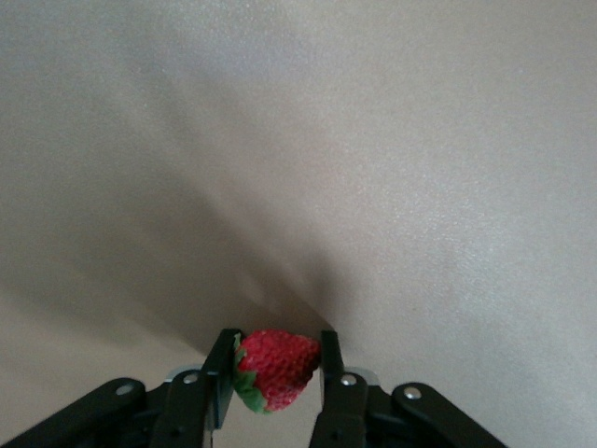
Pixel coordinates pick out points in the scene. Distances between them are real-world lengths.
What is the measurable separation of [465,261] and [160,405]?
0.12 m

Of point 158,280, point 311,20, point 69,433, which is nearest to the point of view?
point 69,433

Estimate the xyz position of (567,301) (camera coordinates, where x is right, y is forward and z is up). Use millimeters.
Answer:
(107, 144, -30)

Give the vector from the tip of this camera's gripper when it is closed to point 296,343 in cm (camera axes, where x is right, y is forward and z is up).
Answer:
(0.8, -2.4, 1.8)

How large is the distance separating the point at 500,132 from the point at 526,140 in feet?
0.03

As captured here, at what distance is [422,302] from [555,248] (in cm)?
5.5

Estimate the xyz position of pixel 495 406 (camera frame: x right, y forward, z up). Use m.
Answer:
(0.084, 0.156, -0.078)

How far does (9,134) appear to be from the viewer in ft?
0.42

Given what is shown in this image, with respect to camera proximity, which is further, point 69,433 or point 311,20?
point 311,20

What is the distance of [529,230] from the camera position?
5.37 inches

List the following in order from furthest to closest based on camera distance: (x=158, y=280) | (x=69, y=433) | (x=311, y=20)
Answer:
(x=158, y=280) > (x=311, y=20) > (x=69, y=433)

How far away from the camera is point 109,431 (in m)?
0.10

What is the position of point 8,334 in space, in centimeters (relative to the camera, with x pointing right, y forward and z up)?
(-12.1, 14.8, -4.4)

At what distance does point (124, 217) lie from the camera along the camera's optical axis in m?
0.14

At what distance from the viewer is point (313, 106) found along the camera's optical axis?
0.13 m

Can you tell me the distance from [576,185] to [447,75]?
64 mm

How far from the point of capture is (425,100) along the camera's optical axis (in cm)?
12.6

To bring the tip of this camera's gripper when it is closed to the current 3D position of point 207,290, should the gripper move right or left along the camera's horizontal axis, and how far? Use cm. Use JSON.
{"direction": "left", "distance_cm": 2.7}

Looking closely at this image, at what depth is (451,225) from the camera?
5.36 inches

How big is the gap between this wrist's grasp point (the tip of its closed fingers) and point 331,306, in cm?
4.3

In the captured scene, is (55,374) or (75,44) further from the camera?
(55,374)

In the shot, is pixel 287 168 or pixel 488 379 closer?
pixel 287 168

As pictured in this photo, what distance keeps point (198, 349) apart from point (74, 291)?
0.06 meters

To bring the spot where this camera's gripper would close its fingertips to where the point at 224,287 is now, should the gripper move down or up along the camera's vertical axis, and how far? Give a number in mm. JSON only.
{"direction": "up", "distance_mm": 39}

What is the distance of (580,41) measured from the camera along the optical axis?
0.12 metres

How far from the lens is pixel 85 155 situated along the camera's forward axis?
13.1 centimetres

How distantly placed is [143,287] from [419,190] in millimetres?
113
